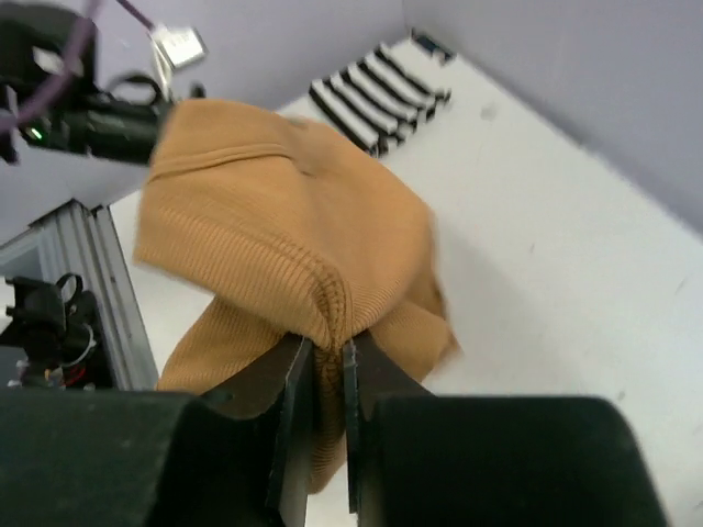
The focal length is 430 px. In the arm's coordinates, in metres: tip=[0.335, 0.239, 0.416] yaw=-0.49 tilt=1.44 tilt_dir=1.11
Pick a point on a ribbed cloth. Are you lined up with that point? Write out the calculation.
Ribbed cloth: at (267, 211)
Spot straight below the gripper: (333, 317)
Offset right in the picture ≈ -0.010 m
Offset up in the picture ≈ 0.015 m
Picture right, in the arm's axes = (cos(yaw), sin(yaw)) = (cos(-0.49), sin(-0.49)) = (0.882, -0.471)
Picture up, in the arm's axes = (-sin(yaw), cos(yaw)) = (0.471, 0.882)
Move = offset right × picture right + offset up × picture up = -0.010 × (0.882, -0.471) + 0.015 × (0.471, 0.882) = (-0.002, 0.018) m
New position = tip + move = (0.335, 0.239) + (-0.002, 0.018) = (0.333, 0.257) m
Distance to move = √((-0.002)² + 0.018²) = 0.018 m
Lined up (within 0.02 m)? 0.018 < 0.02, so yes
